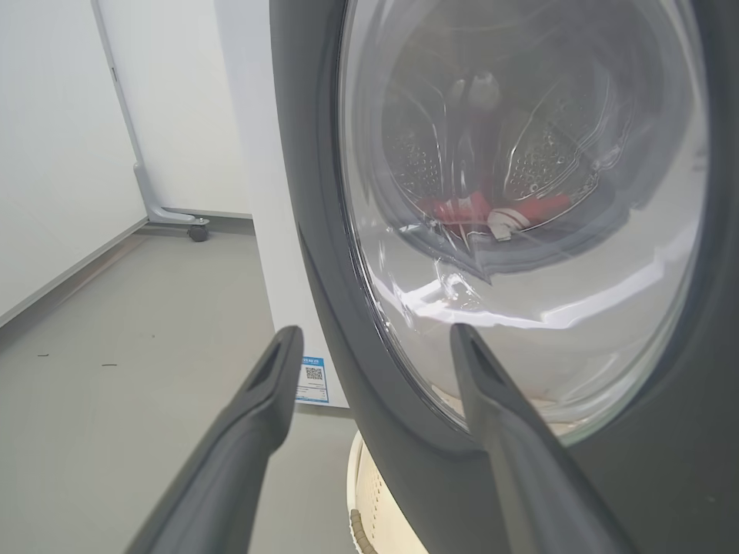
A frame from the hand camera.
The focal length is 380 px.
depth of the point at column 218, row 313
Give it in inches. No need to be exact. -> It's 32 in away.
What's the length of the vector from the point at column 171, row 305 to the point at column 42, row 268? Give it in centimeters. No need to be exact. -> Approximately 31 cm.
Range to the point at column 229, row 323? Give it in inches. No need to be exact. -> The camera is 31 in from the point at column 229, row 323.
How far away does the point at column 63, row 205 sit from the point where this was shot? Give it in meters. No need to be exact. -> Approximately 0.86 m.
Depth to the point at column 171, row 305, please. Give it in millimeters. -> The point at column 171, row 305 sits about 841 mm away.
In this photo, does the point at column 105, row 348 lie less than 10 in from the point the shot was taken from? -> No.
